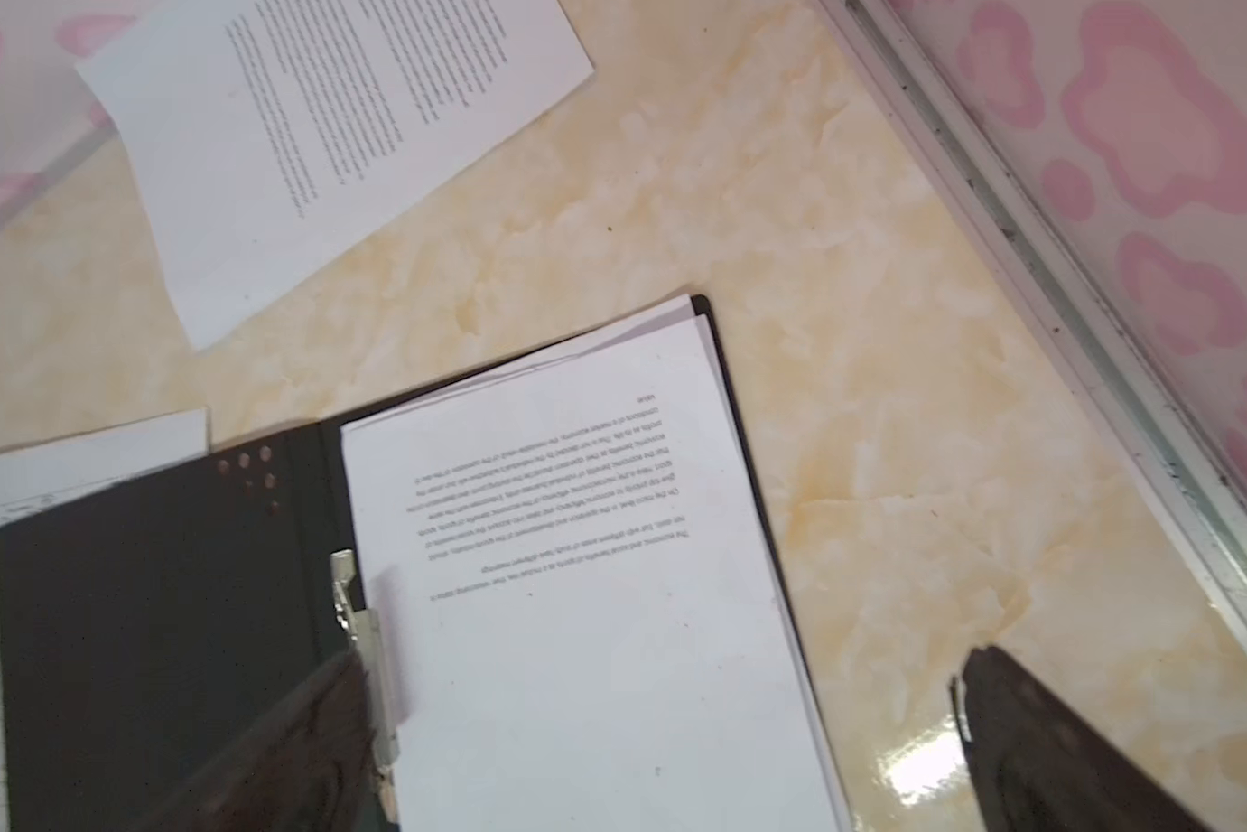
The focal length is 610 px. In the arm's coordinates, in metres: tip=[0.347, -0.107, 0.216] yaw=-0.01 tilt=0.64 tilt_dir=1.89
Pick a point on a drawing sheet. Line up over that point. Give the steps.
Drawing sheet: pixel (611, 733)
Where the gripper would land: (756, 513)
Offset right in the image: about -0.071 m
Offset up in the image: about -0.098 m
Image right, in the arm's axes = (cos(yaw), sin(yaw)) = (cos(-0.01), sin(-0.01)) = (1.000, -0.010)
Image up, in the arm's axes = (-sin(yaw), cos(yaw)) = (0.010, 1.000)
Move = offset right * image right + offset up * image up = -0.071 * (1.000, -0.010) + (-0.098) * (0.010, 1.000) = (-0.072, -0.097) m
Goal = tip + move = (0.347, -0.107) + (-0.072, -0.097) = (0.275, -0.204) m
Length of the move = sqrt((-0.072)^2 + (-0.097)^2) = 0.121 m
Lined up before the move (within 0.02 m)? 0.121 >= 0.02, so no
